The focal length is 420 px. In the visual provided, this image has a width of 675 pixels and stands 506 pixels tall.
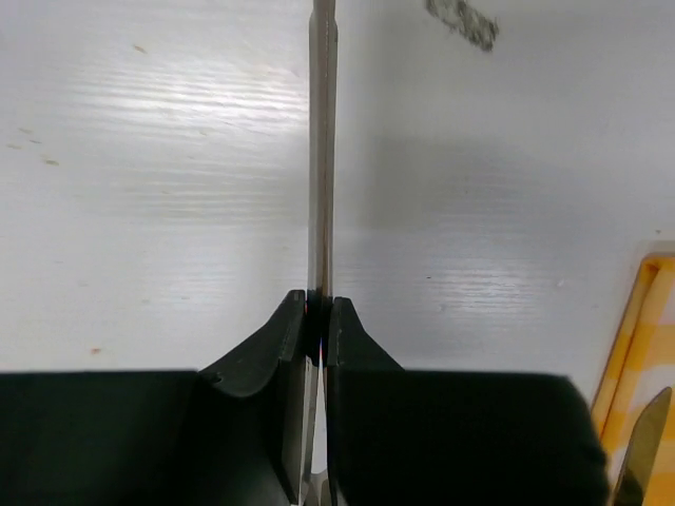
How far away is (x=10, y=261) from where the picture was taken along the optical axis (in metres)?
0.19

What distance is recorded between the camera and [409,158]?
0.565 feet

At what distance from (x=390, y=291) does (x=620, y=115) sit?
0.12 metres

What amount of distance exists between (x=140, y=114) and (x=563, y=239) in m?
0.19

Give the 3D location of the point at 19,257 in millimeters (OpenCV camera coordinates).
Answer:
(-148, 0, 191)

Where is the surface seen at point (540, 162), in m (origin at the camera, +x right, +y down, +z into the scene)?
(0.085, -0.039, 0.172)

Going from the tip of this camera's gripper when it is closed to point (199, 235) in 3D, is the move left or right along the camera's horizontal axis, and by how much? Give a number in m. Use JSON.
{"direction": "left", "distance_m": 0.056}

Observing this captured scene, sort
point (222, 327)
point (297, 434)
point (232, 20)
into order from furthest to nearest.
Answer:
point (222, 327), point (232, 20), point (297, 434)

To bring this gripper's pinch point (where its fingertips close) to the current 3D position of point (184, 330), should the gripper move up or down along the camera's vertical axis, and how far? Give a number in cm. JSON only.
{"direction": "down", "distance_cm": 2.0}

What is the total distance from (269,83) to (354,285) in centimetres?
9.4

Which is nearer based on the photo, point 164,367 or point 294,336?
point 294,336

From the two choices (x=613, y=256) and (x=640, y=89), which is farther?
(x=613, y=256)

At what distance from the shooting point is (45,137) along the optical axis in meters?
0.17

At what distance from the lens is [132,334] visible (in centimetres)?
20.6

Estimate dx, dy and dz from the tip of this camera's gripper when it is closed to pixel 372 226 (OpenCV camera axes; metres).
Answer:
(0.022, -0.030, 0.034)

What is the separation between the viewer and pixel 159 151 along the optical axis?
17.2 centimetres

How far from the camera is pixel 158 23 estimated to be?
154 mm

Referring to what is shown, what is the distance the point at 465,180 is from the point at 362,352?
111mm

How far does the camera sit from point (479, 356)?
8.21 inches

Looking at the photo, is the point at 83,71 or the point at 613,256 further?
the point at 613,256

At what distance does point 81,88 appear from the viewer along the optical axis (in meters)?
0.16

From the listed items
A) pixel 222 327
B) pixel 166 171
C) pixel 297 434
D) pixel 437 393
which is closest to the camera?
pixel 437 393

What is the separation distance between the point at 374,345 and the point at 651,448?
221 mm

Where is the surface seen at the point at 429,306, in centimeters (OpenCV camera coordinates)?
(4.4, 2.4, 19.8)

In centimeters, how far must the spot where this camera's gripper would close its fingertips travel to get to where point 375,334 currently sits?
6.4

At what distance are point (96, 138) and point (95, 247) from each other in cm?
4.9

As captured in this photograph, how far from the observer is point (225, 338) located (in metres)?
0.21
